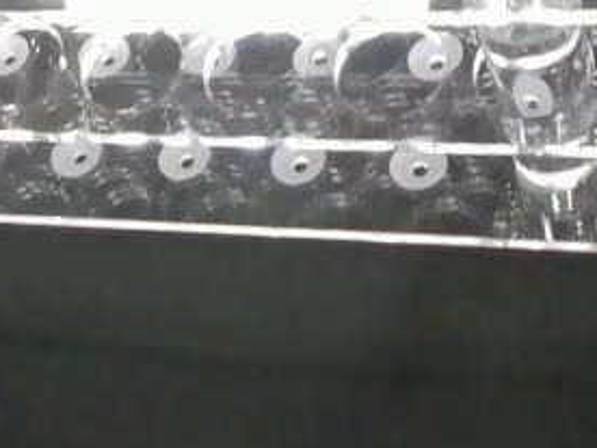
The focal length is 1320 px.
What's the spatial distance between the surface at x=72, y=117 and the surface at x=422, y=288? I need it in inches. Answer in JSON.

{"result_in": 2.8}

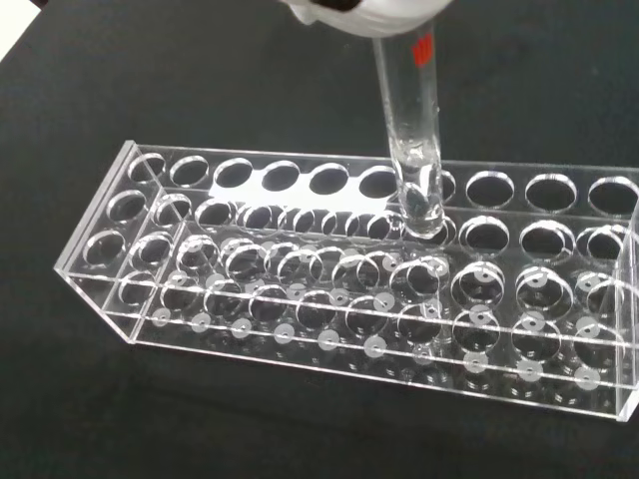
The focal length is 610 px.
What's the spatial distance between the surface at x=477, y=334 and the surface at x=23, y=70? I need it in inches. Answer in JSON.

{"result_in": 16.8}

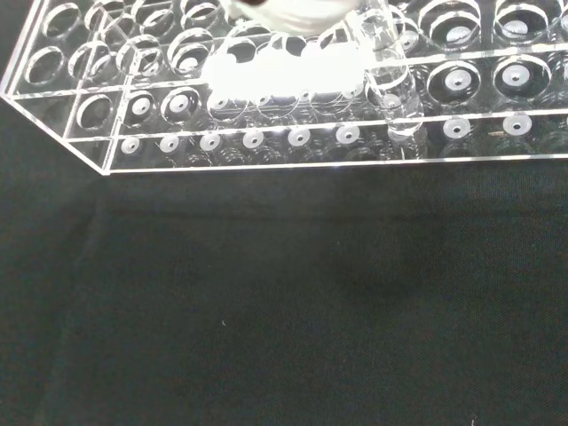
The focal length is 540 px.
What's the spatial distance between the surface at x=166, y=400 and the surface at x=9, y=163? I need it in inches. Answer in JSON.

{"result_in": 7.0}

